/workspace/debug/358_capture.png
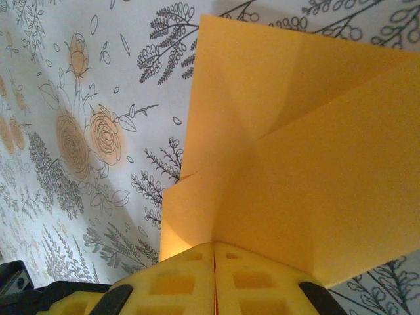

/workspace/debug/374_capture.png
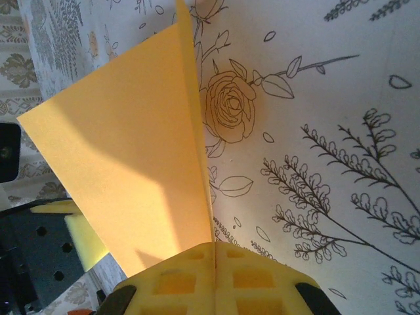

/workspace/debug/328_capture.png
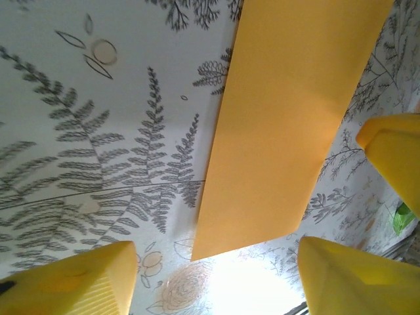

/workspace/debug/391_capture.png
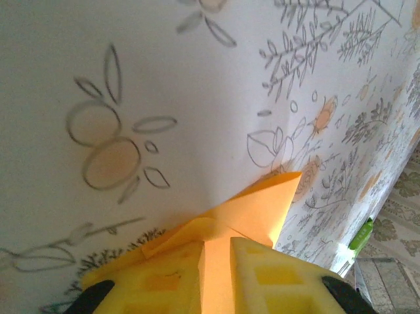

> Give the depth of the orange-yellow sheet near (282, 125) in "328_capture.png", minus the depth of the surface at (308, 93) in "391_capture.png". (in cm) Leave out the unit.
4.0
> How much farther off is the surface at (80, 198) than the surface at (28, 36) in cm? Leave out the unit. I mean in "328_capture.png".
2.7
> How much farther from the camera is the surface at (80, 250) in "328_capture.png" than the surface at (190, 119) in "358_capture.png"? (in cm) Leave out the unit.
2.5
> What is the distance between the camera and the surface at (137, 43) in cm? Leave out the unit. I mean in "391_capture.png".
4.7
